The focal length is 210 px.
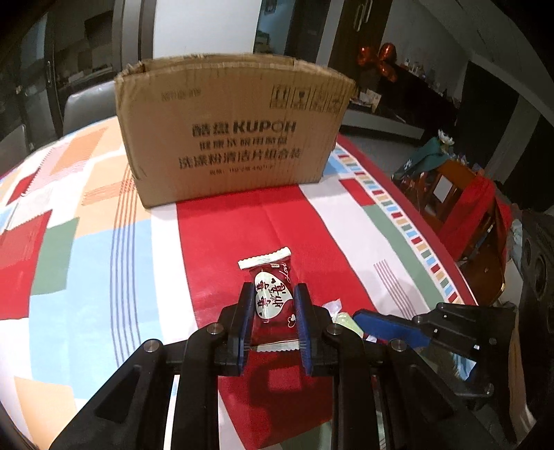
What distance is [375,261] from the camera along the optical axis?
0.221 metres

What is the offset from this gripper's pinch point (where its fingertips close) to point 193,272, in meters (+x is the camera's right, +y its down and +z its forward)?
(-0.073, -0.002, 0.050)

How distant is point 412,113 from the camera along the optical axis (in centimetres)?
237.1

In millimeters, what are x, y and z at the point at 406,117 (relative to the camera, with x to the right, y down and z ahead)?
(2002, -1789, 2412)

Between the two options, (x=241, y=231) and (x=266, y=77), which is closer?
(x=266, y=77)

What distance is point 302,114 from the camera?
0.190 m

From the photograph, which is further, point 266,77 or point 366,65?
point 366,65

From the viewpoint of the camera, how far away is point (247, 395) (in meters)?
0.124

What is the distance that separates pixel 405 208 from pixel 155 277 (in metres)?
0.351

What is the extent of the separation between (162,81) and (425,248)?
1.172 feet

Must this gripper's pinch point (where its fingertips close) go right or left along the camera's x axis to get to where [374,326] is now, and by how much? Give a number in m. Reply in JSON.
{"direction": "right", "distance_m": 0.070}

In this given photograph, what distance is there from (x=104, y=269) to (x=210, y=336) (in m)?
0.169

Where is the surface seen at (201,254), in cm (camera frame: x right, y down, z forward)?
(-7.0, 1.8, 19.4)

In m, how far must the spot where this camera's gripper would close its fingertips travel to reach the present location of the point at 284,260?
0.021

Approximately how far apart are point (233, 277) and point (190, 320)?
0.055 m

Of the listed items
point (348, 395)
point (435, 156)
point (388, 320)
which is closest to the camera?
point (348, 395)

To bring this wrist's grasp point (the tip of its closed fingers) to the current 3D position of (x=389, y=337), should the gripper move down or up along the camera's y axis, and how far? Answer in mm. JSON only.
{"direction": "down", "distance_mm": 36}

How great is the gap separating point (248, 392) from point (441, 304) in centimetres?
16.0

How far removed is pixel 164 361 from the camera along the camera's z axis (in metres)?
0.062

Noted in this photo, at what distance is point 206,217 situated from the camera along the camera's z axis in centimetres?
22.3

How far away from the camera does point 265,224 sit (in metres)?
0.230

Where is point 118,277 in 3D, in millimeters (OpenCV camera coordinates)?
(-149, 40, 161)

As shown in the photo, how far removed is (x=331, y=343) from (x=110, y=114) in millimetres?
732

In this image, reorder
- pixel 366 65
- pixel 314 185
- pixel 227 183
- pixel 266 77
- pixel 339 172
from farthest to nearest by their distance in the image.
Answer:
pixel 366 65 → pixel 339 172 → pixel 314 185 → pixel 227 183 → pixel 266 77

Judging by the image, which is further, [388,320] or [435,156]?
[435,156]

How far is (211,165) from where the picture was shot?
0.205m

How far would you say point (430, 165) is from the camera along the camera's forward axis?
1.341ft
